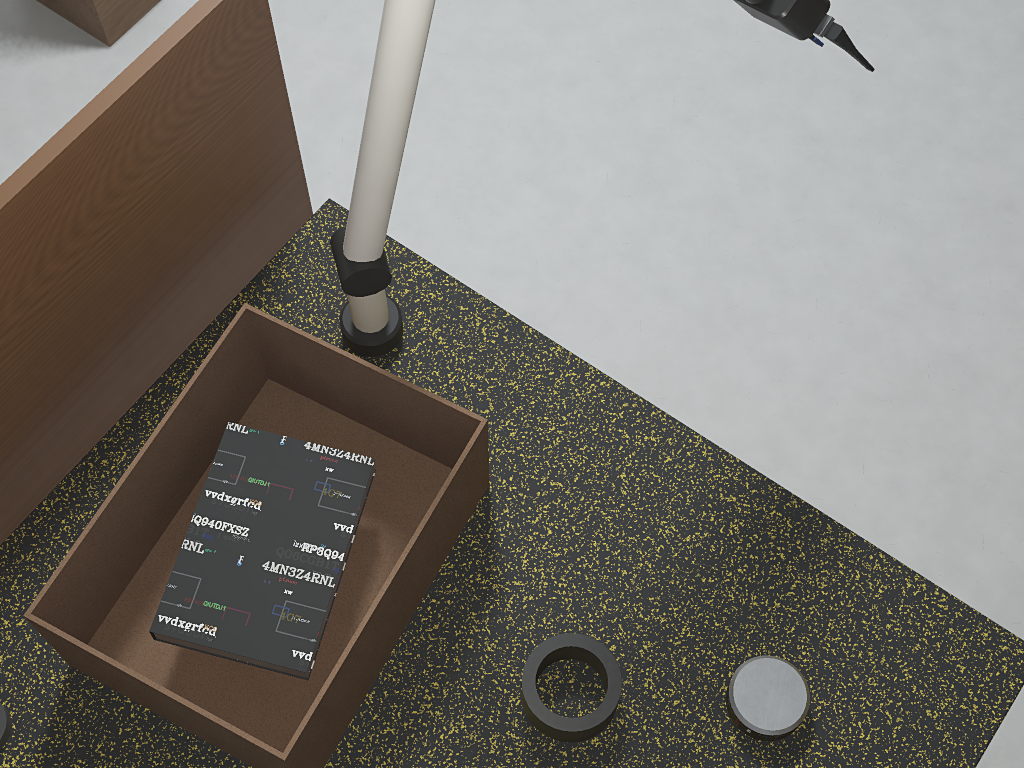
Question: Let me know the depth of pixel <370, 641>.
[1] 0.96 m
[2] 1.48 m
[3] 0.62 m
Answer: 2

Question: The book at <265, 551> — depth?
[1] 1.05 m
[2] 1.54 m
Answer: 2

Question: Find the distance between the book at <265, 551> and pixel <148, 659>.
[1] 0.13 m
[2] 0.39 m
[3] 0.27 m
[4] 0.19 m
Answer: 4

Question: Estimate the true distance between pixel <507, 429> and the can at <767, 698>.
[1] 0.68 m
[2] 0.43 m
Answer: 2

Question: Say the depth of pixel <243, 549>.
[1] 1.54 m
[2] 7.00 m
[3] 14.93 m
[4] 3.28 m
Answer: 1

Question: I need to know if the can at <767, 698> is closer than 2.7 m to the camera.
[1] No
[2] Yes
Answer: 2

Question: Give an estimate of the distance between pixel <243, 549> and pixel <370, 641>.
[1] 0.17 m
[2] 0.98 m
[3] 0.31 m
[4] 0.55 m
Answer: 1

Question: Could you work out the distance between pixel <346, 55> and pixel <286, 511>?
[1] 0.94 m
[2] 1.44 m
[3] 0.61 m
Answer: 2

